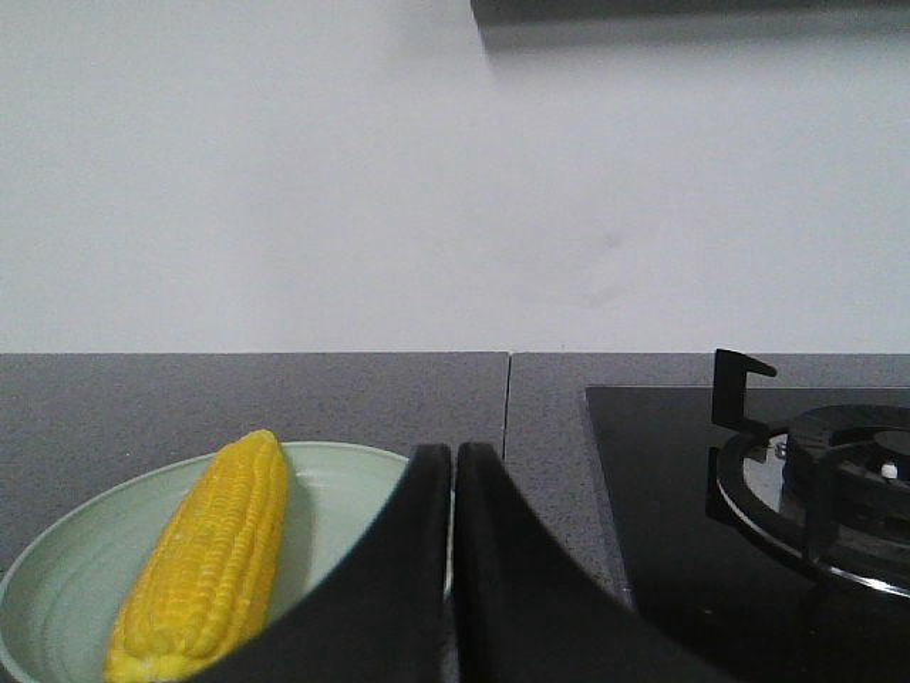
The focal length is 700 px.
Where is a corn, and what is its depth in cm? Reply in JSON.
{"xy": [196, 601], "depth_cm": 26.2}
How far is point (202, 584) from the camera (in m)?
0.27
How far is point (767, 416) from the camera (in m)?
0.52
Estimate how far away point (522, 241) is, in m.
0.61
